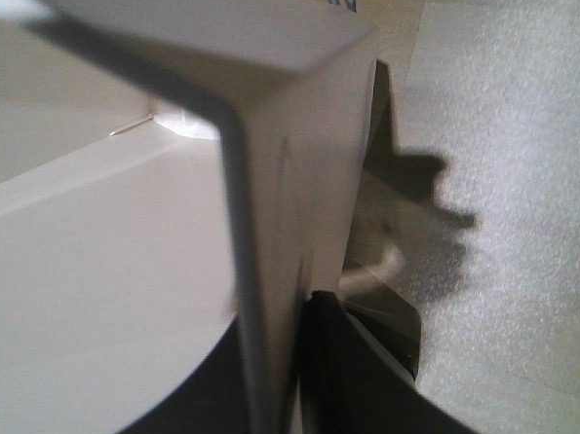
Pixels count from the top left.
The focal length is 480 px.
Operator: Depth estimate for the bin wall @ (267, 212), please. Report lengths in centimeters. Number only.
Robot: 7.0
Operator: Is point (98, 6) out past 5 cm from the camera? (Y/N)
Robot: Y
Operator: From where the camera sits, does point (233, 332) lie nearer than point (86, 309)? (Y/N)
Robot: Y
